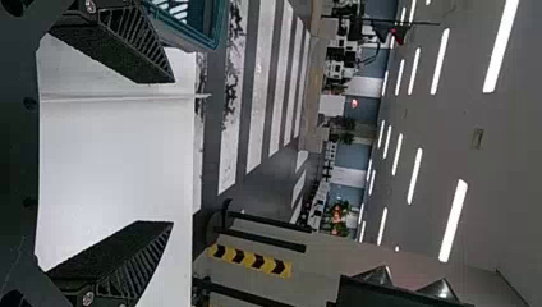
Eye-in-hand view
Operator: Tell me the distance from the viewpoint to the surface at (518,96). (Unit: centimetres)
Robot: 278.2 centimetres.
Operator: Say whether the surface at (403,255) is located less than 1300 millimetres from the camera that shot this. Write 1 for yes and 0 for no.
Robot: 0
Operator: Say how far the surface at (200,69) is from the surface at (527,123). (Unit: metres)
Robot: 2.994 metres.
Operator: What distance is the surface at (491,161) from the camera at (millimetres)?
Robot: 3071 millimetres.
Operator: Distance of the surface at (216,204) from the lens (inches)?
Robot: 103.7 inches.
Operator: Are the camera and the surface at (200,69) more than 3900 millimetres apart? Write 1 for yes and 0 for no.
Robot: 0
